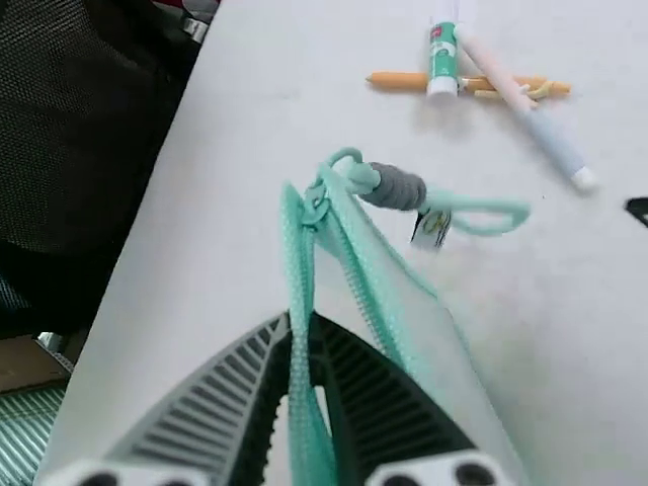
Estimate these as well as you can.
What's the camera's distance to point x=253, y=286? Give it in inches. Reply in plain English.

From where the picture was taken, point x=253, y=286 is about 16.2 in away.

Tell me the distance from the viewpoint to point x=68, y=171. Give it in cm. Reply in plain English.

The distance from the camera to point x=68, y=171 is 43.3 cm.

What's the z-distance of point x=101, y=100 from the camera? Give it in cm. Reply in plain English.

The camera sees point x=101, y=100 at a depth of 44.1 cm.

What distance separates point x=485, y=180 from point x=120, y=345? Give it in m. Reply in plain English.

Measured point to point, point x=485, y=180 and point x=120, y=345 are 0.395 m apart.

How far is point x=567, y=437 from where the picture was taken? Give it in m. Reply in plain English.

In this image, the depth of point x=567, y=437 is roughly 0.280 m.

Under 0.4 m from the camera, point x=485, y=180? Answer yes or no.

yes

